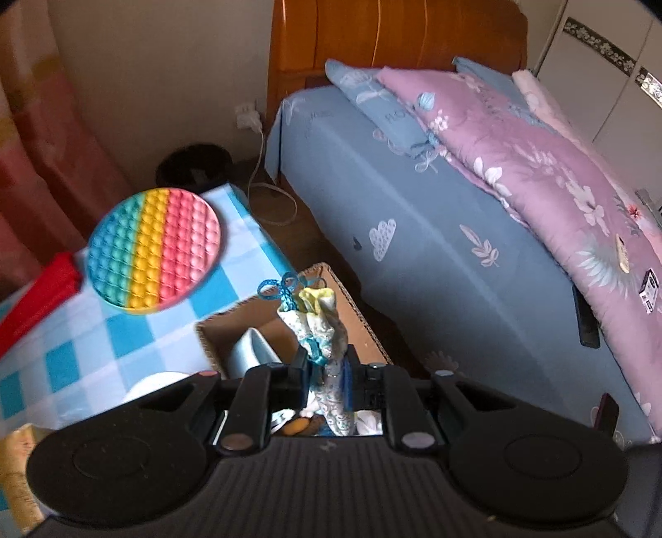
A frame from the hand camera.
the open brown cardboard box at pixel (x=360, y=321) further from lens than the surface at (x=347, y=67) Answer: No.
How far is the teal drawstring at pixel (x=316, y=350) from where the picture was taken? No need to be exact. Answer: 13 centimetres.
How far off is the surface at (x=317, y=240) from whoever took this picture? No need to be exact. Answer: 110 centimetres.
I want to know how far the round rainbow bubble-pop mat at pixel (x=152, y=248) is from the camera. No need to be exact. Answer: 35 centimetres.
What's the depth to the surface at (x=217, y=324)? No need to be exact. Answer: 26 centimetres.
